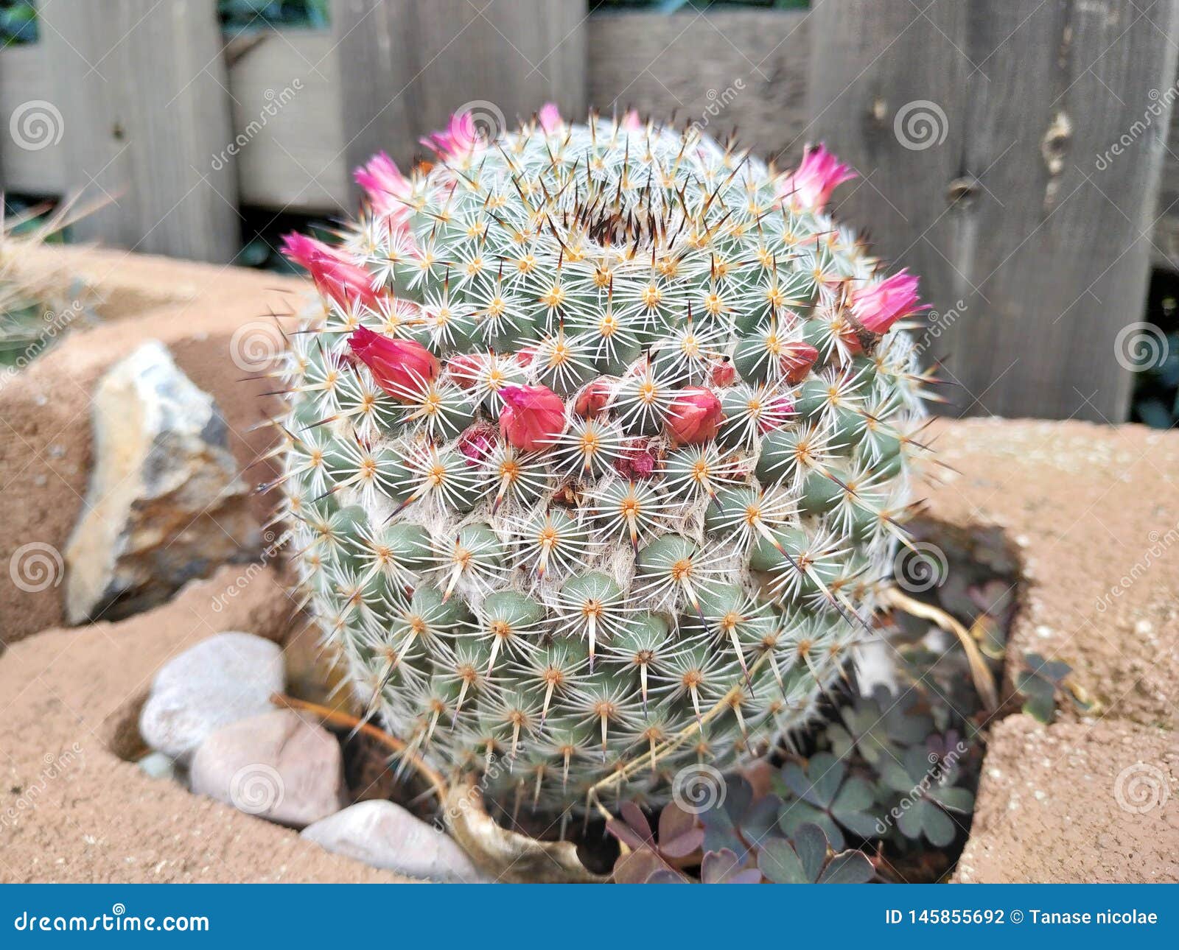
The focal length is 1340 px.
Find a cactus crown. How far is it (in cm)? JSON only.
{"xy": [598, 451], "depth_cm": 19.5}
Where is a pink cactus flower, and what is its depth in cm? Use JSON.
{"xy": [331, 270], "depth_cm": 21.1}
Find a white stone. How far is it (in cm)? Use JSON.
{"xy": [393, 842], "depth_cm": 22.6}
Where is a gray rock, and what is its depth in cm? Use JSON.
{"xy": [155, 492], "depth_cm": 28.2}
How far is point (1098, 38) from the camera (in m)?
0.30
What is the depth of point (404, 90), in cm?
35.2
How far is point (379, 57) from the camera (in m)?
0.35
